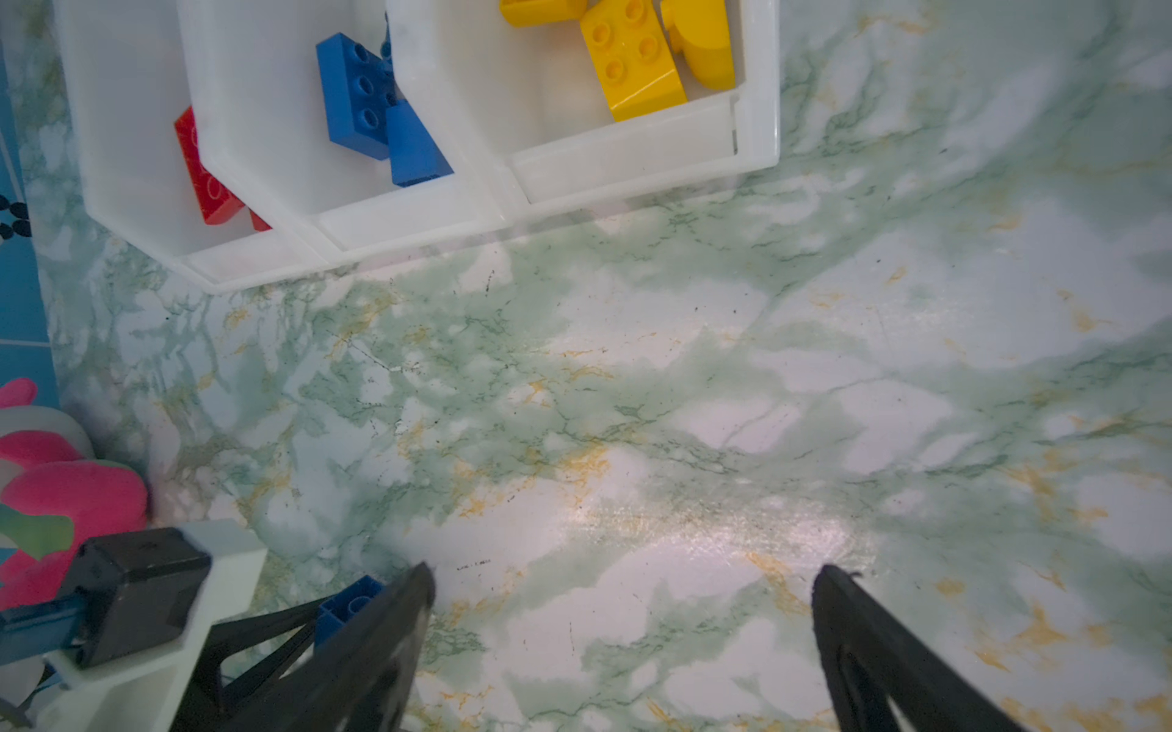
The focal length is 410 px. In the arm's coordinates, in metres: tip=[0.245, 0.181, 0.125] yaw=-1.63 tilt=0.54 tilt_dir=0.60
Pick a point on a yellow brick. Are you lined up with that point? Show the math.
Yellow brick: pixel (636, 72)
Where the gripper would land: (693, 454)
Offset right in the image ≈ -0.021 m
Offset up in the image ≈ 0.161 m
Image right, in the arm's axes = (cos(yaw), sin(yaw)) = (cos(-1.63), sin(-1.63)) = (-0.059, -0.998)
Image up, in the arm's axes = (-sin(yaw), cos(yaw)) = (0.998, -0.059)
Move = offset right × image right + offset up × image up = -0.021 × (-0.059, -0.998) + 0.161 × (0.998, -0.059) = (0.162, 0.011) m
New position = tip + move = (0.245, 0.181) + (0.162, 0.011) = (0.407, 0.192) m
Length of the move = √(0.162² + 0.011²) = 0.162 m
Lined up (within 0.02 m)? 0.162 ≥ 0.02, so no
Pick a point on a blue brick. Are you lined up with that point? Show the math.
Blue brick: pixel (356, 77)
Where the gripper would land: (693, 454)
Offset right in the image ≈ -0.174 m
Offset up in the image ≈ 0.184 m
Image right, in the arm's axes = (cos(yaw), sin(yaw)) = (cos(-1.63), sin(-1.63)) = (-0.059, -0.998)
Image up, in the arm's axes = (-sin(yaw), cos(yaw)) = (0.998, -0.059)
Move = offset right × image right + offset up × image up = -0.174 × (-0.059, -0.998) + 0.184 × (0.998, -0.059) = (0.194, 0.163) m
New position = tip + move = (0.245, 0.181) + (0.194, 0.163) = (0.439, 0.344) m
Length of the move = √(0.194² + 0.163²) = 0.253 m
Lined up (within 0.02 m)? 0.253 ≥ 0.02, so no
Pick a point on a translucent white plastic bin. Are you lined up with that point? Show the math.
Translucent white plastic bin: pixel (156, 211)
Where the gripper would land: (693, 454)
Offset right in the image ≈ -0.315 m
Offset up in the image ≈ 0.126 m
Image right, in the arm's axes = (cos(yaw), sin(yaw)) = (cos(-1.63), sin(-1.63)) = (-0.059, -0.998)
Image up, in the arm's axes = (-sin(yaw), cos(yaw)) = (0.998, -0.059)
Move = offset right × image right + offset up × image up = -0.315 × (-0.059, -0.998) + 0.126 × (0.998, -0.059) = (0.144, 0.307) m
New position = tip + move = (0.245, 0.181) + (0.144, 0.307) = (0.389, 0.488) m
Length of the move = √(0.144² + 0.307²) = 0.339 m
Lined up (within 0.02 m)? 0.339 ≥ 0.02, so no
